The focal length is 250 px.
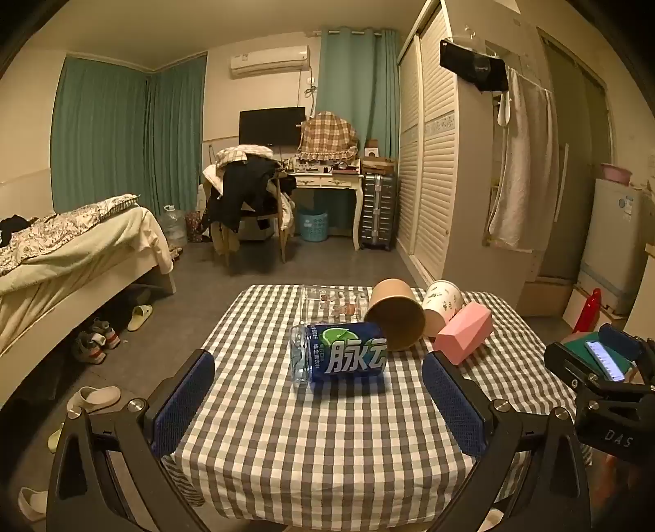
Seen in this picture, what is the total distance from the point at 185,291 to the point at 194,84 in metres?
2.76

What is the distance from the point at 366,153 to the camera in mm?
2317

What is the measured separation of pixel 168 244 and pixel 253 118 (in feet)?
5.38

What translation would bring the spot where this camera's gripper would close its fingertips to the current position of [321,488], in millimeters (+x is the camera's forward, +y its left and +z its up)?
(36, -3, -151)

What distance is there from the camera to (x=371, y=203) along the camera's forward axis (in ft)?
7.18

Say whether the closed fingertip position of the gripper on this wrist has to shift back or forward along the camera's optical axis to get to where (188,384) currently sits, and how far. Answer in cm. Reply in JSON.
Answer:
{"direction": "back", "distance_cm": 4.9}

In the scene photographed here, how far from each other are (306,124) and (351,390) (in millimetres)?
2617

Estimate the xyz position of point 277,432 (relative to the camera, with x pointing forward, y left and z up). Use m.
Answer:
(0.222, 0.042, -0.157)

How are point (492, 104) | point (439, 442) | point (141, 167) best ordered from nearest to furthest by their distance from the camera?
point (439, 442) < point (492, 104) < point (141, 167)

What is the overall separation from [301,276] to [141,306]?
1121 millimetres

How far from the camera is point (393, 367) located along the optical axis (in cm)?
30.9

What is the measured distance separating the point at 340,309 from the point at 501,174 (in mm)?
1202

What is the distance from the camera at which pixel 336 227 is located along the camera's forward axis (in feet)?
8.66

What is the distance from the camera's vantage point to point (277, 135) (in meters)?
2.35

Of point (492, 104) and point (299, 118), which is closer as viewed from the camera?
point (492, 104)

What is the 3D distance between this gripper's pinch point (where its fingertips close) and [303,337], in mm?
148

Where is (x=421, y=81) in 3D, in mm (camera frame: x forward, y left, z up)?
(1365, -799, 1534)

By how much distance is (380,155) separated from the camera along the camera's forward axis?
235.3 centimetres

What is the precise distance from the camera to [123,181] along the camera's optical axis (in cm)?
232.5

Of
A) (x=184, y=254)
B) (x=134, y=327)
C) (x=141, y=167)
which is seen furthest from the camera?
(x=141, y=167)

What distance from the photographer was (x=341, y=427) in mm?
229

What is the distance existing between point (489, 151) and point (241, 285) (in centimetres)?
169.0

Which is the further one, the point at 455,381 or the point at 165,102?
the point at 165,102

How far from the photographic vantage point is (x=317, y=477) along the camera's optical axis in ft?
0.57

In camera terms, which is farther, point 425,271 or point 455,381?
point 425,271

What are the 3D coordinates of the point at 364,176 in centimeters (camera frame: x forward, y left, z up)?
(211.7, -41.7, 93.5)

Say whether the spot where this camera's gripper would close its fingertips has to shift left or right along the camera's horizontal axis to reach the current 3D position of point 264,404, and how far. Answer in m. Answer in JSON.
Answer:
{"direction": "left", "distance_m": 0.060}
